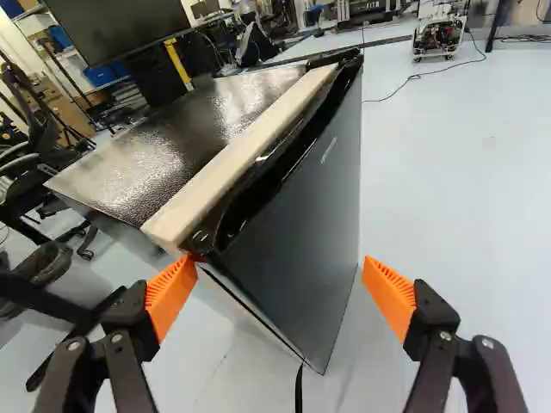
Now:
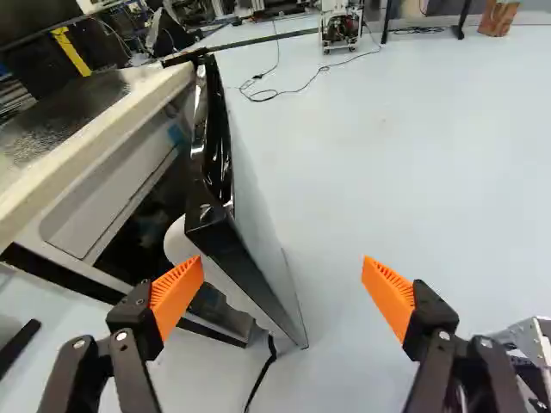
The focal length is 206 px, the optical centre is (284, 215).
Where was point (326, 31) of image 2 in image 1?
[420, 38]
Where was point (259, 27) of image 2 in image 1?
[343, 36]
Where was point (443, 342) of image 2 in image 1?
on the gripper
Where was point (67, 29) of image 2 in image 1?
[175, 40]
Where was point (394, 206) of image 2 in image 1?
[507, 243]
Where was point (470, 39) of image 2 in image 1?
out of view
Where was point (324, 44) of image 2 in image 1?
[415, 52]
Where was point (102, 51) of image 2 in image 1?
[200, 61]
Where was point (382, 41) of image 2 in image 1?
[487, 49]
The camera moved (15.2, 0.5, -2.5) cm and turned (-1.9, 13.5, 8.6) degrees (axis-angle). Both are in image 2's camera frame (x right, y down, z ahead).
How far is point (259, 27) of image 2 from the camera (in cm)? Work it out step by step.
Match in image 1: (343, 36)
Lens distortion: small
With the camera's turn undone = (343, 36) rotated by (1.9, -13.5, -8.6) degrees = (266, 25)
Disparity in x = 266 - 259 = 7 px, too small to triangulate
Estimated depth ≈ 438.4 cm
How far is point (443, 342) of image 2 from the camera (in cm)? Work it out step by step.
Match in image 1: it moves with the camera, so can't triangulate
Estimated depth ≈ 10.1 cm
